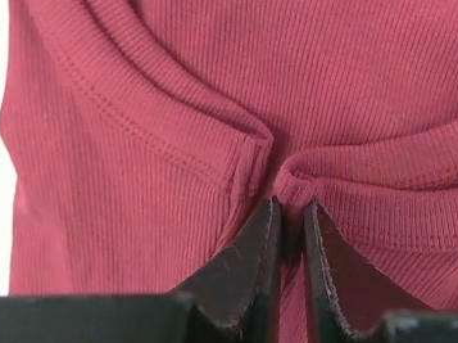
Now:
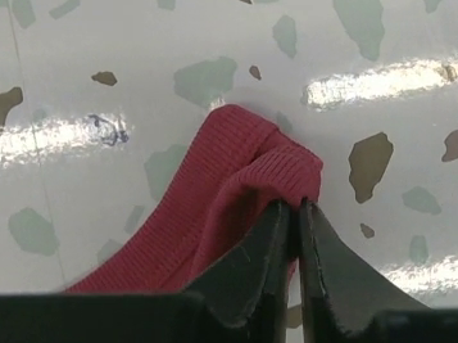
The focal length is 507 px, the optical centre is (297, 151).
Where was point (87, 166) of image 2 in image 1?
out of view
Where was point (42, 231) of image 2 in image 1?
out of view
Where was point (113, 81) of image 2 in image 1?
out of view
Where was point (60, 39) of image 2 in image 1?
out of view
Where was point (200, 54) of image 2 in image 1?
out of view
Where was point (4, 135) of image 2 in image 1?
out of view
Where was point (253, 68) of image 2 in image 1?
out of view
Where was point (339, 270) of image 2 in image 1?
on the gripper
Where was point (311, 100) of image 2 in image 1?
out of view
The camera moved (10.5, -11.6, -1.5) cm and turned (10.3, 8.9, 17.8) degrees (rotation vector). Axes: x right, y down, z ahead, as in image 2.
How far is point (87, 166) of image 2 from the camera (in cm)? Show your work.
Same point in image 1: out of view, so can't triangulate
Estimated depth ≈ 17.1 cm
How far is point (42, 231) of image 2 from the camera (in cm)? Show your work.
Same point in image 1: out of view, so can't triangulate
Estimated depth ≈ 17.2 cm
